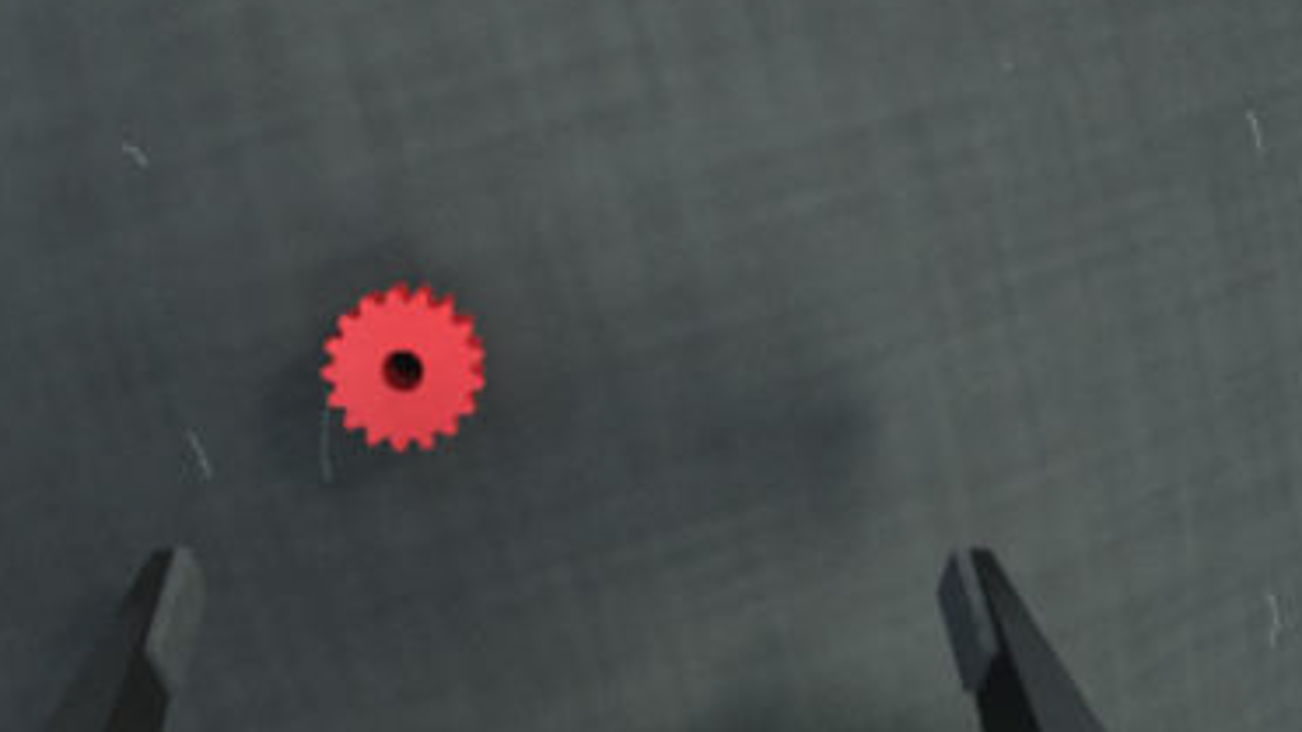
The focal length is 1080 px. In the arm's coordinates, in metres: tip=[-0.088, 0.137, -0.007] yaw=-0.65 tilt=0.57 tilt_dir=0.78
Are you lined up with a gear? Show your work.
Gear: at (404, 401)
Where the gripper would land: (560, 538)
Offset right in the image ≈ -0.021 m
Offset up in the image ≈ 0.022 m
Image right, in the arm's axes = (cos(yaw), sin(yaw)) = (cos(-0.65), sin(-0.65)) = (0.796, -0.605)
Image up, in the arm's axes = (-sin(yaw), cos(yaw)) = (0.605, 0.796)
Move = offset right × image right + offset up × image up = -0.021 × (0.796, -0.605) + 0.022 × (0.605, 0.796) = (-0.003, 0.030) m
Goal = tip + move = (-0.088, 0.137) + (-0.003, 0.030) = (-0.091, 0.167) m
Length of the move = √((-0.003)² + 0.030²) = 0.030 m
Lined up (within 0.02 m)? 0.030 ≥ 0.02, so no
